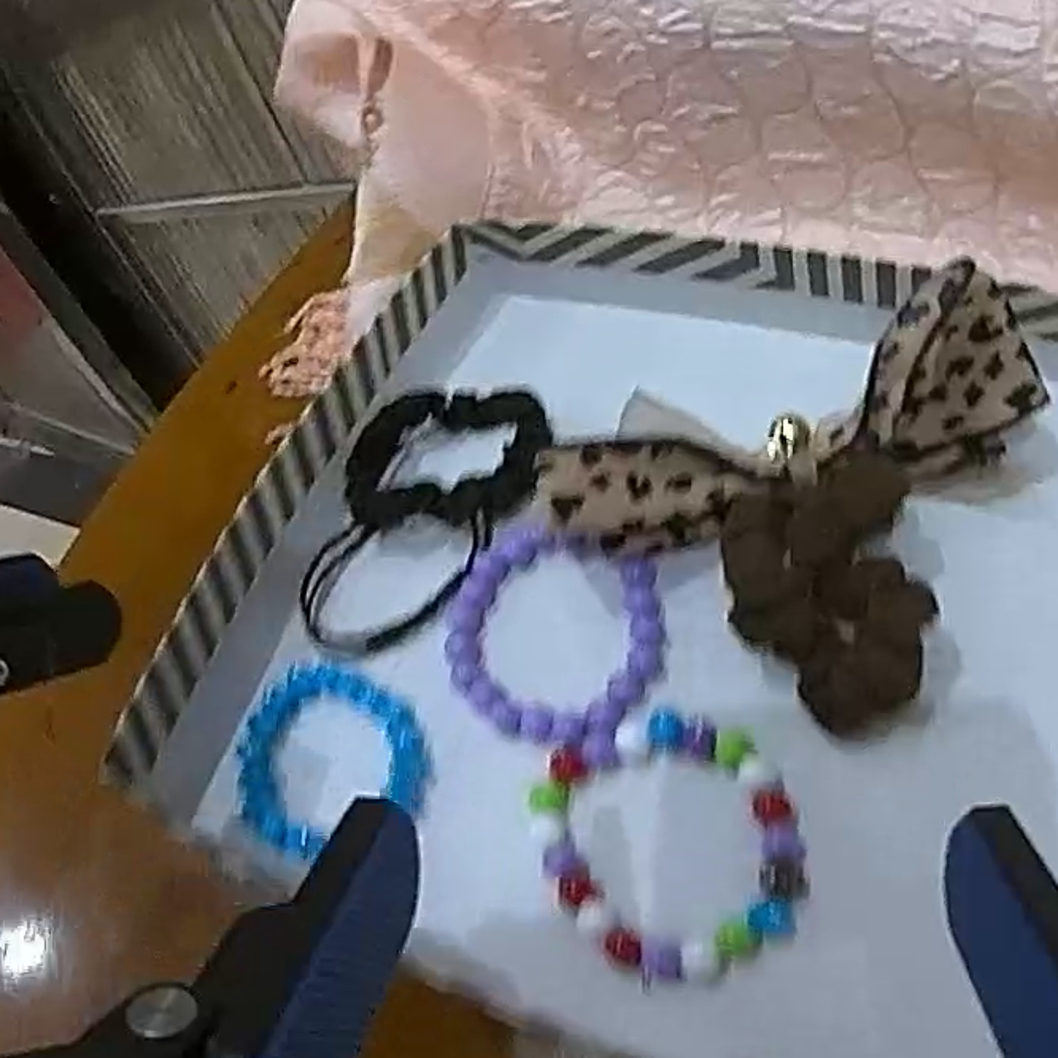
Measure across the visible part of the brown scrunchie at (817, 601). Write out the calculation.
Real size ≈ 6.4 cm
Edge pixels: (801, 484), (862, 728)
Apparent size = √((862 - 801)² + (728 - 484)²) = 252 px
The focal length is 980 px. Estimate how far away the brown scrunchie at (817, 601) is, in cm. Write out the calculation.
Depth = focal length · real size / apparent size = 980 · 6.4 / 252 = 24.9 cm
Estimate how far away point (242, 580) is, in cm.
28.0
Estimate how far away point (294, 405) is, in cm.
36.6
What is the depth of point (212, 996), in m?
0.076
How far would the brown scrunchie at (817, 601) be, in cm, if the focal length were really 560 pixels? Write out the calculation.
Depth = focal length · real size / apparent size = 560 · 6.4 / 252 = 14.2 cm
